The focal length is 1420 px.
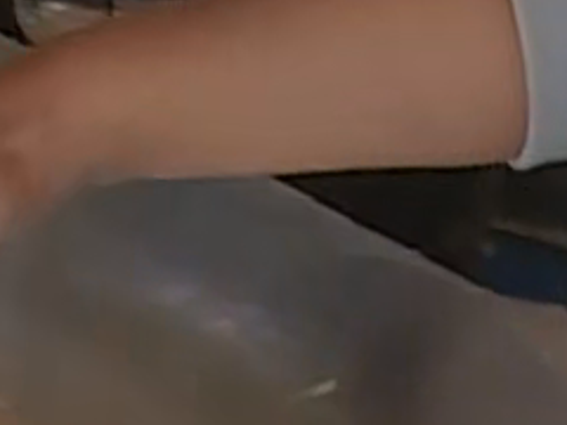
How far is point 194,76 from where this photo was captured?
1.196 feet

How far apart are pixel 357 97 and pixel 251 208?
0.352 ft

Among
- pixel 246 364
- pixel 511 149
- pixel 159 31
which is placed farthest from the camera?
pixel 246 364

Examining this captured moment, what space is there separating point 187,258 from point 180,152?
0.295ft

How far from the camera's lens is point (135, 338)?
1.530 feet

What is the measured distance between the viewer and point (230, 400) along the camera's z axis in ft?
1.525

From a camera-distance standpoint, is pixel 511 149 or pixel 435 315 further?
pixel 435 315

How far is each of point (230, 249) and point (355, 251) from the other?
0.044 metres

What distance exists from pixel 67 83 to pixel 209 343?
140mm

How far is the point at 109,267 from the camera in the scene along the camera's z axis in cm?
47.4

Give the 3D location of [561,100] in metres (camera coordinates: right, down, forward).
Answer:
(0.080, -0.033, 0.416)

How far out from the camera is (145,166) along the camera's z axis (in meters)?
0.395

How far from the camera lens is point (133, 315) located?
18.45 inches

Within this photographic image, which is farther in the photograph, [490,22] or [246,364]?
[246,364]

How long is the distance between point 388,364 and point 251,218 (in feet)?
0.219

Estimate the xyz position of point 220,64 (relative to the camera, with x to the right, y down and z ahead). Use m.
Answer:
(-0.016, -0.038, 0.363)

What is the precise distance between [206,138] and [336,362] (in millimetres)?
117

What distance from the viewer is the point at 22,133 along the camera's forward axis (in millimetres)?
357

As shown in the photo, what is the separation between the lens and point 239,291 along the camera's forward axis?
0.475 metres

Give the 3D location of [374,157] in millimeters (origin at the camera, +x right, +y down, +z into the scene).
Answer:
(26, -16, 414)

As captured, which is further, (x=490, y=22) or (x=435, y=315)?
(x=435, y=315)

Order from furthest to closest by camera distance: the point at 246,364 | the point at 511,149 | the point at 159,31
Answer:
the point at 246,364 → the point at 511,149 → the point at 159,31

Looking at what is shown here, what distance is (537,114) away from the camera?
418 mm
